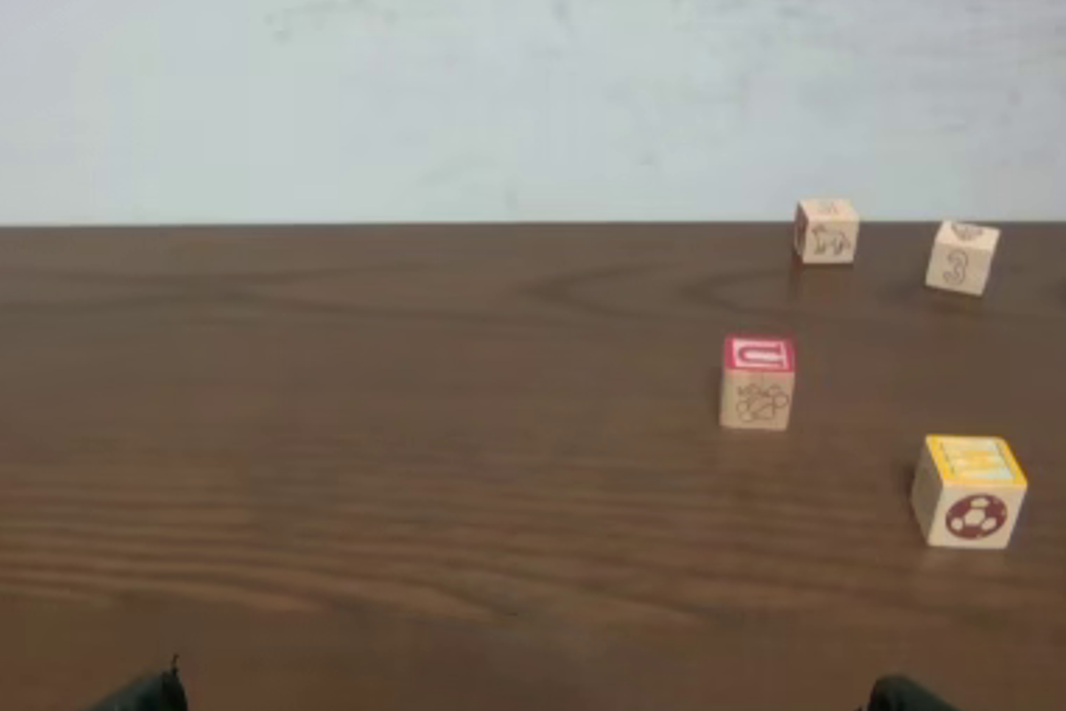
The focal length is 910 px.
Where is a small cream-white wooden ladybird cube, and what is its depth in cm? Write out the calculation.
Pixel: (969, 494)
Endpoints: (969, 438), (969, 547)
Size in pixels = 547 - 438 = 109 px
True size ≈ 4.1 cm
Distance from the camera = focal length * true size / size in pixels = 910 * 4.1 / 109 = 34.2 cm
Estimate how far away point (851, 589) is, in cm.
32.7
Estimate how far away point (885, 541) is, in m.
0.345
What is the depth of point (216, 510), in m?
0.377
